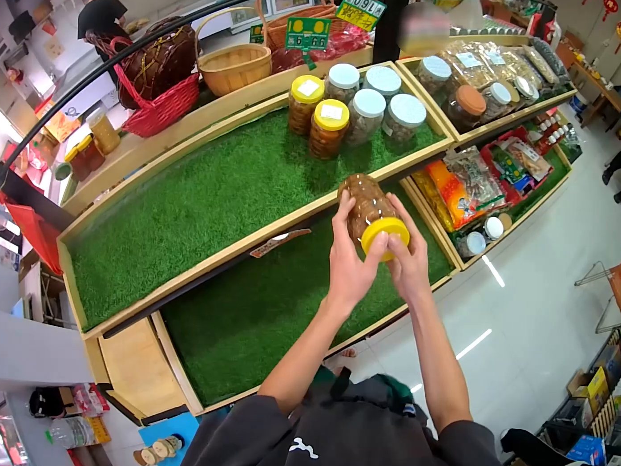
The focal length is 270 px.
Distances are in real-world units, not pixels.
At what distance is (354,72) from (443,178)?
62.9cm

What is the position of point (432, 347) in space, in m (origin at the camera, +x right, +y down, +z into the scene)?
(0.193, 0.182, 0.378)

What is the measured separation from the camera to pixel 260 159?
670 millimetres

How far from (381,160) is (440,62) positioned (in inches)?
15.42

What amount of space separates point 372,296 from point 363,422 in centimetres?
58.7

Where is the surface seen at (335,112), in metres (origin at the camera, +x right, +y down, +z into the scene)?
(0.047, -0.243, 0.514)

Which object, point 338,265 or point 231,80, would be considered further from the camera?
point 231,80

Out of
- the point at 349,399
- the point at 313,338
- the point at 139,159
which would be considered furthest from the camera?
the point at 139,159

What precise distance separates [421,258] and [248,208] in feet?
1.36

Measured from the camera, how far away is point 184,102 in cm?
65.4

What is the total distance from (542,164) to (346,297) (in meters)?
1.26

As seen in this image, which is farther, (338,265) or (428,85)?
(428,85)

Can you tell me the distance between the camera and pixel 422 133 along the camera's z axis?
70.2 centimetres

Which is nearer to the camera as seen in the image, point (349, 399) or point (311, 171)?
point (349, 399)

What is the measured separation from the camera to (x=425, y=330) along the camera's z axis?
390 millimetres

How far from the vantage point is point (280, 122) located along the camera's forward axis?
693 millimetres

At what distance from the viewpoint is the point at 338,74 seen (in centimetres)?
54.8

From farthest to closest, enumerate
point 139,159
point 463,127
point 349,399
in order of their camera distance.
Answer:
point 139,159 → point 463,127 → point 349,399

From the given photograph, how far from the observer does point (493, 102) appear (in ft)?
1.97

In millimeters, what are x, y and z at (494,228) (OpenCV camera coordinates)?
(708, -21, 884)

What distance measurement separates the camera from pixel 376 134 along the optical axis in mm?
682

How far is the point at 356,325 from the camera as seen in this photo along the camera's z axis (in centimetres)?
92.8

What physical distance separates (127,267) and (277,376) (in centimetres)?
49.1
